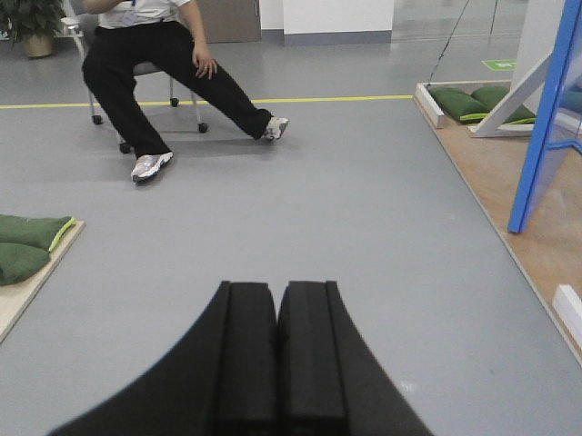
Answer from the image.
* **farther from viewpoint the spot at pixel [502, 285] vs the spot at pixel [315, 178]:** The spot at pixel [315, 178]
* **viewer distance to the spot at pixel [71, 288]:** 148 cm
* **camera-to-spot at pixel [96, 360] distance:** 122 cm
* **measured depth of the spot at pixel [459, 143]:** 223 cm
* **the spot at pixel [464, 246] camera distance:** 155 cm
